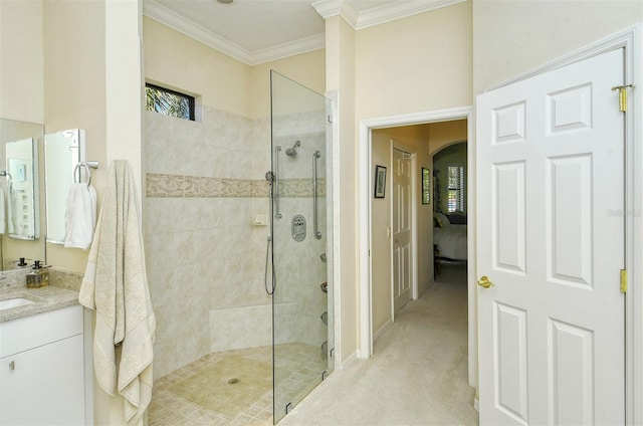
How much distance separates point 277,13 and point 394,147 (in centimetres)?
197

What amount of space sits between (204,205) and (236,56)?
166 centimetres

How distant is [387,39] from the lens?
3.01 meters

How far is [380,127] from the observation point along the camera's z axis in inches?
122

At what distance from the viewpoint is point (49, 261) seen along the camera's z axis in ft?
7.22

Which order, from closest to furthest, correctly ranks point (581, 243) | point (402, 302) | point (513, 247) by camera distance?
1. point (581, 243)
2. point (513, 247)
3. point (402, 302)

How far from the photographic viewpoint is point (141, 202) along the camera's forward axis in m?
1.98

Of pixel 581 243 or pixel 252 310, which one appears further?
pixel 252 310

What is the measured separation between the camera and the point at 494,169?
204 centimetres

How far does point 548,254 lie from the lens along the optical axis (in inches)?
70.0

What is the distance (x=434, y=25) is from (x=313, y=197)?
170 cm

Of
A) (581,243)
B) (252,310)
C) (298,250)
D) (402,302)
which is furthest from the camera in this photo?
(402,302)

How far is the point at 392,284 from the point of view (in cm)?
412

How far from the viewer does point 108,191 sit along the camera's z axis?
5.84 ft

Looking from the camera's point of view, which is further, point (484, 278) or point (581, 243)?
point (484, 278)

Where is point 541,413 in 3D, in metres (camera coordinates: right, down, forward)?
(1.16, 1.06, 1.82)

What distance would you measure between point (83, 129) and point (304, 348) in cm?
206

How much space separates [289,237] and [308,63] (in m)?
2.05

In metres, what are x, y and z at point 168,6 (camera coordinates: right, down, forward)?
(-1.27, -1.71, 2.86)

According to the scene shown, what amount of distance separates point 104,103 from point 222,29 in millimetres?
1852

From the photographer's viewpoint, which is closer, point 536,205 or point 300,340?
point 536,205

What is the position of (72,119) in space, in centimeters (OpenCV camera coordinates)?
(-145, -55, 202)

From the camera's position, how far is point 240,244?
12.3ft
